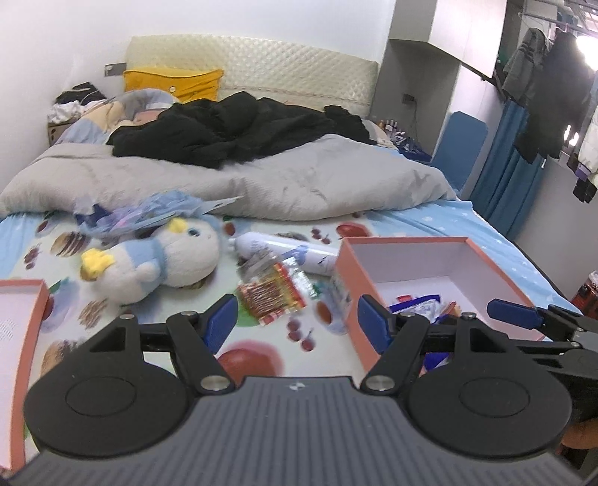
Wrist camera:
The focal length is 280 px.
(1) Find the distance between the plush penguin near (165, 262) and the orange box near (445, 243). Answer in m.
Solution: roughly 0.554 meters
(2) Find the distance between the red-orange snack packet near (275, 297) and the white cylindrical tube near (288, 251). Answer in m.
Solution: roughly 0.102 meters
(3) Find the distance between the grey duvet near (262, 180) and the spot at pixel (166, 16). Answer in m.
Solution: roughly 1.669 meters
(4) Find the distance between the spot at pixel (450, 228) and the spot at pixel (70, 265). Answer in m.
Solution: roughly 1.051 meters
(5) Find the distance between the spot at pixel (301, 67) and the spot at pixel (495, 152). Answer in m.
Solution: roughly 1.837 meters
(6) Find the distance between the spot at pixel (216, 199) and the spot at pixel (228, 94). Answer in m.
Solution: roughly 1.397 meters
(7) Relative to the camera, is the orange box near (445, 243) nearer than the grey duvet near (262, 180)?
Solution: Yes
(8) I'm trying to tell which is farther from the camera, the plush penguin near (165, 262) or the white cylindrical tube near (288, 251).
Solution: The white cylindrical tube sits farther back.
